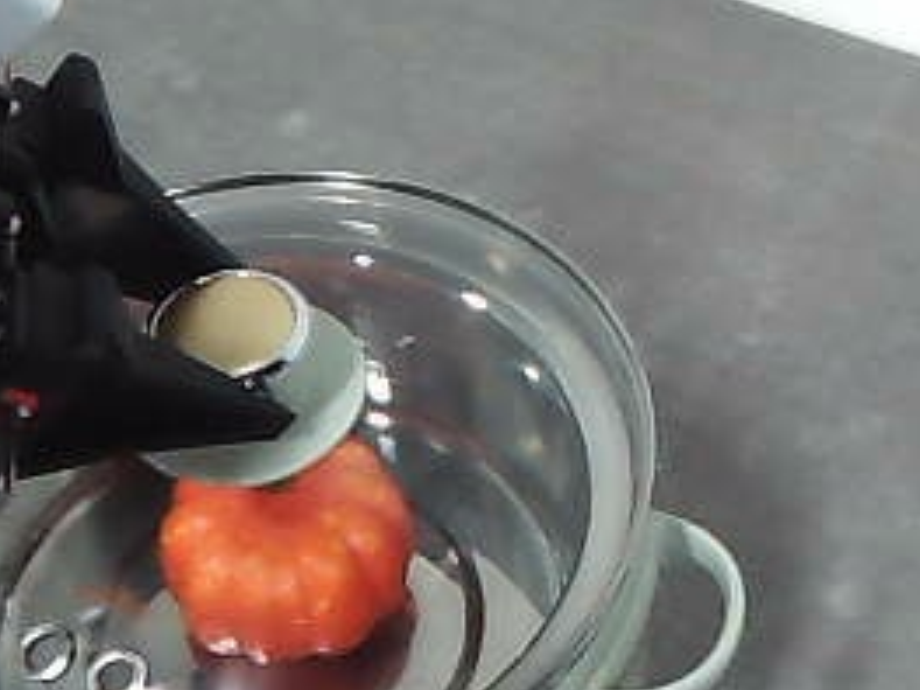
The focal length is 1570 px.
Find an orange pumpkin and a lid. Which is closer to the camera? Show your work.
Orange pumpkin: at (285, 569), depth ≈ 49.7 cm
Lid: at (508, 411), depth ≈ 54.8 cm
Compare the depths: 49.7 < 54.8
Closer: orange pumpkin
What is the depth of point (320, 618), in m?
0.508
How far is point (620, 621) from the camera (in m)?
0.463
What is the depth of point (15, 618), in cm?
54.7
